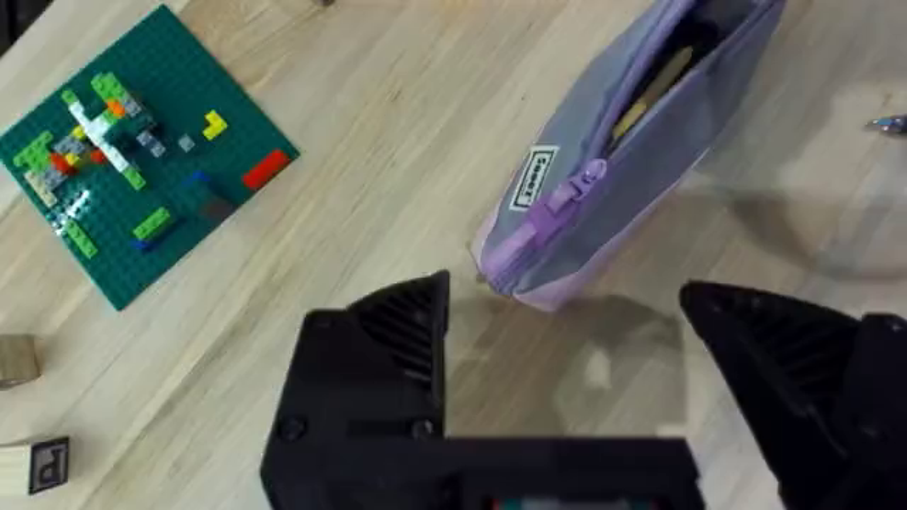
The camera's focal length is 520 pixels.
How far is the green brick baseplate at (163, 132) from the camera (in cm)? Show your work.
True size: about 16.1 cm
Edge pixels: (52, 230), (229, 75)
Size in pixels = sqrt((229 - 52)^2 + (230 - 75)^2) = 235 px
Depth = focal length * true size / size in pixels = 520 * 16.1 / 235 = 35.6 cm
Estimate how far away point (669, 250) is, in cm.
33.3
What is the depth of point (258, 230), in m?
0.350
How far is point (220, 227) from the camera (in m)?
0.352
